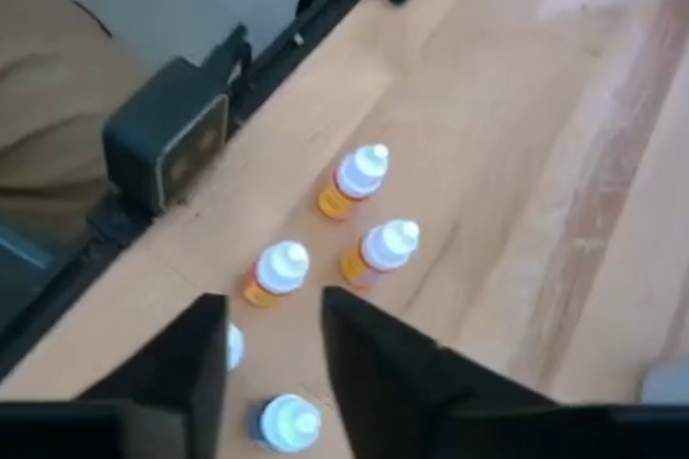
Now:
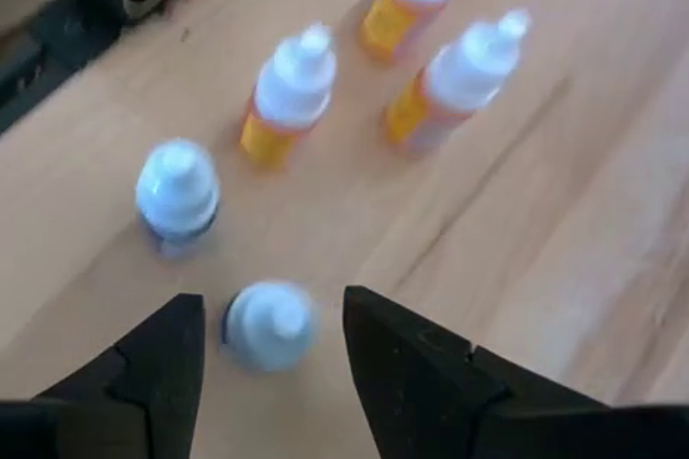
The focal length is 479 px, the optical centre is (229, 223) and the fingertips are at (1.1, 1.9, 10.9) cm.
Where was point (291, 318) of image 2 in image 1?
[302, 419]
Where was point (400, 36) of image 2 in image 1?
[345, 210]
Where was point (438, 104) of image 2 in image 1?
[373, 266]
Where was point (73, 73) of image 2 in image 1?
[122, 249]
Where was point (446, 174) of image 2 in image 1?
[385, 300]
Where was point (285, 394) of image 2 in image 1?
out of view
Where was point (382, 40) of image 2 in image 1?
[333, 209]
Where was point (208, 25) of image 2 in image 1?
[213, 206]
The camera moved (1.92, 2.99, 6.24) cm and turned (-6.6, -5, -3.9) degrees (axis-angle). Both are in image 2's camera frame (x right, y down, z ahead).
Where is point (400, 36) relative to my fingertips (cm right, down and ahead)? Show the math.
Match in image 1: (345, 210)
Lens distortion: small
With the camera's turn undone = (345, 210) rotated by (6.6, 5, 3.9) degrees = (394, 163)
Parallax in y = 163 - 36 = 127 px
Pixels from centre = 163 - 223 = -60 px
Depth = (focal length * move down - pixels from centre * move ahead) / parallax = (479 * 2.99 - (-60) * 6.24) / 127 = (1432.21 - (-374.4)) / 127 = 1806.61 / 127 = 14.2 cm
Right of the camera = (x - centre x) * depth / focal length = (400 - 229) * 14.2 / 479 = 5.1 cm
Down from the camera = (y - centre y) * depth / focal length = (36 - 223) * 14.2 / 479 = -5.5 cm
Offset = (right, down, depth) - fingertips = (5.1, -5.5, 14.2) - (1.1, 1.9, 10.9) = (4.0, -7.4, 3.3) cm
Between the fingers? no
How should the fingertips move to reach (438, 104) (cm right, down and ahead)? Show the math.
Match in image 1: (373, 266)
Lens distortion: small
With the camera's turn undone = (373, 266) rotated by (6.6, 5, 3.9) degrees = (418, 223)
Parallax in y = 223 - 104 = 119 px
Pixels from centre = 223 - 223 = 0 px
Depth = (focal length * move down - pixels from centre * move ahead) / parallax = (479 * 2.99 - 0 * 6.24) / 119 = (1432.21 - 0) / 119 = 1432.21 / 119 = 12.0 cm
Right of the camera = (x - centre x) * depth / focal length = (438 - 229) * 12.0 / 479 = 5.2 cm
Down from the camera = (y - centre y) * depth / focal length = (104 - 223) * 12.0 / 479 = -3.0 cm
Offset = (right, down, depth) - fingertips = (5.2, -3.0, 12.0) - (1.1, 1.9, 10.9) = (4.1, -4.9, 1.1) cm
Between the fingers? no
